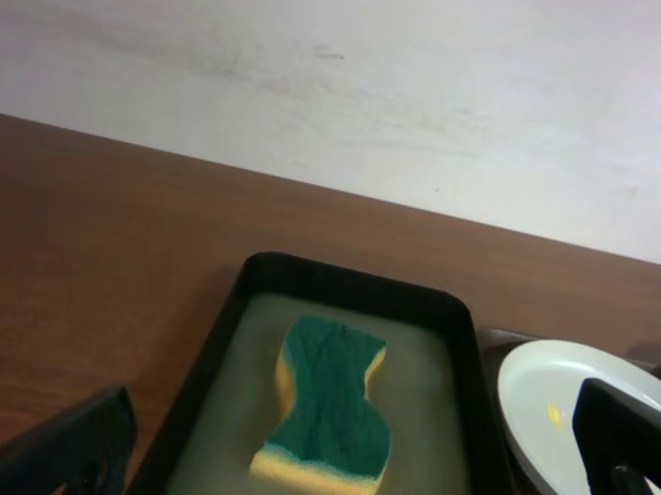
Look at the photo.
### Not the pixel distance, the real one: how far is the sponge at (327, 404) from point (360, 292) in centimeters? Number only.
13.2

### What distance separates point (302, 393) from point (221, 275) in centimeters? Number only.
17.1

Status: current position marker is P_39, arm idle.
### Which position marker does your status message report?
P_39

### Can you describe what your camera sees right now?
A sponge lies in a dark-rimmed tray on a brown wooden surface, with a white plate to the right, a pale wall behind, and dark gripper fingers at the lower edges.

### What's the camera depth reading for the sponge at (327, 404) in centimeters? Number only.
26.5

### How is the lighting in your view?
The lighting is rather dim, especially over the lower part of the view.

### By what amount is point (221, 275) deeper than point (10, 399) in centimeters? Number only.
14.1

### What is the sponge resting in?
The sponge is resting in a tray with a black rim.

